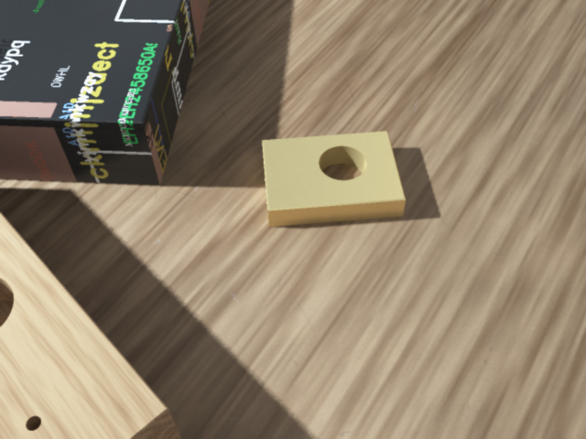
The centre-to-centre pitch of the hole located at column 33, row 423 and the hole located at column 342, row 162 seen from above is 16.9 centimeters.
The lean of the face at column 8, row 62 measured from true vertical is 90 deg.
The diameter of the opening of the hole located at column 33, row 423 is 0.4 centimeters.
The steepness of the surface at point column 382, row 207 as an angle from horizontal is 90 deg.
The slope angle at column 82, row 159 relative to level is 90 deg.
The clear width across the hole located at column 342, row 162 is 2.2 centimeters.
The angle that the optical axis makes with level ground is 51 deg.
